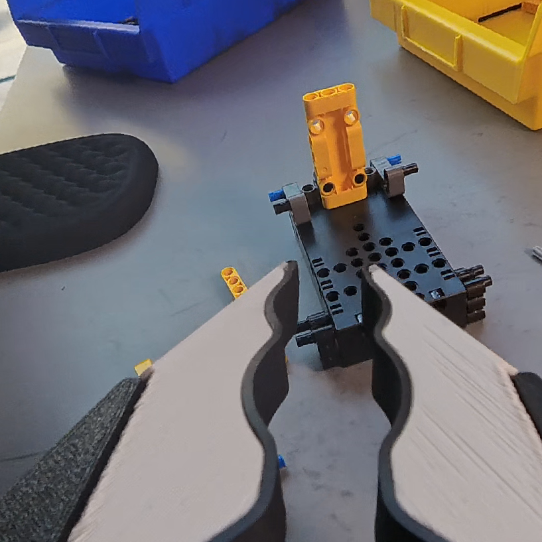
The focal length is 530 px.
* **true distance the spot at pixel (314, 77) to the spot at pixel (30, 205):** 242 mm
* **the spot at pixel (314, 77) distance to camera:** 460 mm
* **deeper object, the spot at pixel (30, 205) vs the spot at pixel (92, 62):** The spot at pixel (92, 62)
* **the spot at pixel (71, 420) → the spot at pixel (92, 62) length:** 417 mm
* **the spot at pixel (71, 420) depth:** 245 mm
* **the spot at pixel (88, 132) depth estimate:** 480 mm
